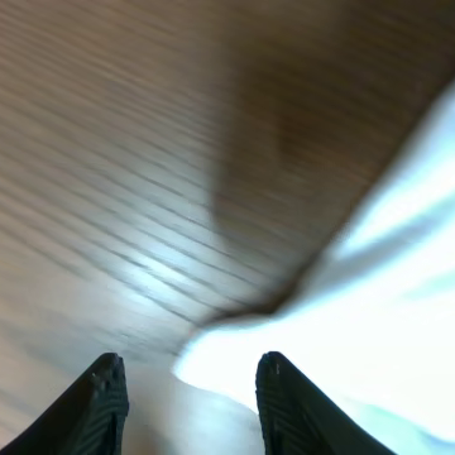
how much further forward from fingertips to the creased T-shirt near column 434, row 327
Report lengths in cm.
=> approximately 4.9 centimeters
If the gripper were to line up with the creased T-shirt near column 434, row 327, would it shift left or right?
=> right
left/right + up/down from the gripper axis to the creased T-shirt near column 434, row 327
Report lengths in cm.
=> right 9.1 centimeters / down 2.8 centimeters
